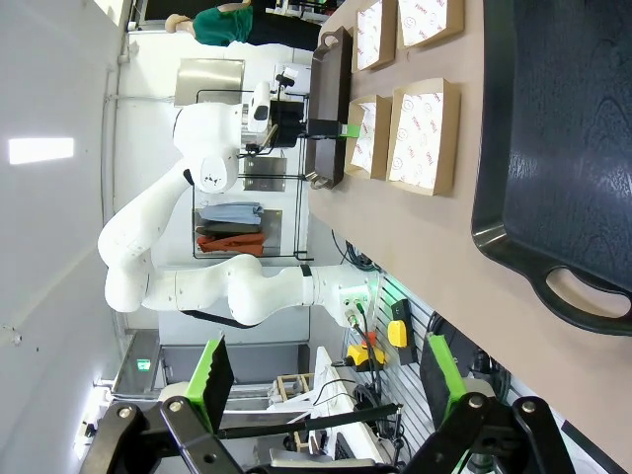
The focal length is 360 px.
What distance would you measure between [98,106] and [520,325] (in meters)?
4.127

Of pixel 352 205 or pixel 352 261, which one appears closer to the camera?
pixel 352 205

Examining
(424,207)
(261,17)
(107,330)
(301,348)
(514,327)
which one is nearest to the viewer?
(514,327)

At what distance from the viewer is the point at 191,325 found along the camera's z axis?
4.215 meters

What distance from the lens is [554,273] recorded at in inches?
10.17

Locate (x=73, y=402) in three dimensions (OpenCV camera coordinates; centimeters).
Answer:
(-219.7, 139.6, 243.4)

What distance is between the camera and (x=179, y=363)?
4.140 meters

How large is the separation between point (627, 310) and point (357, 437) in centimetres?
88.3

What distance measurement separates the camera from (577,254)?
23.6 centimetres

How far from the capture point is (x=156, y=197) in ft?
2.238

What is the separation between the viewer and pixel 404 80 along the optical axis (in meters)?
0.508

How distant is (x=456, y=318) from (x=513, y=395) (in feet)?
0.660

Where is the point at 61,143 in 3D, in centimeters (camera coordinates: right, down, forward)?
(-222.3, -87.2, 242.7)

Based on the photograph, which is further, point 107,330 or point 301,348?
point 301,348

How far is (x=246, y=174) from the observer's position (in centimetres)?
417.0

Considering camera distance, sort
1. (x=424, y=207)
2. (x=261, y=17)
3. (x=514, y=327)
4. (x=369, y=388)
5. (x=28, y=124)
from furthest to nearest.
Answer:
(x=261, y=17) → (x=28, y=124) → (x=369, y=388) → (x=424, y=207) → (x=514, y=327)

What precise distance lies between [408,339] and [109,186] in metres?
3.988

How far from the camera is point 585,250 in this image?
22.9 cm

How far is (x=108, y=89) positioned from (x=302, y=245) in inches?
119.86

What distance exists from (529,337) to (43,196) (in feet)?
10.110

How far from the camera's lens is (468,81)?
0.363 metres

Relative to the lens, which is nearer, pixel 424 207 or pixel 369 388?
pixel 424 207

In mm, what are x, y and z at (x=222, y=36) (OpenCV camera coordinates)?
(-782, -1670, 2454)
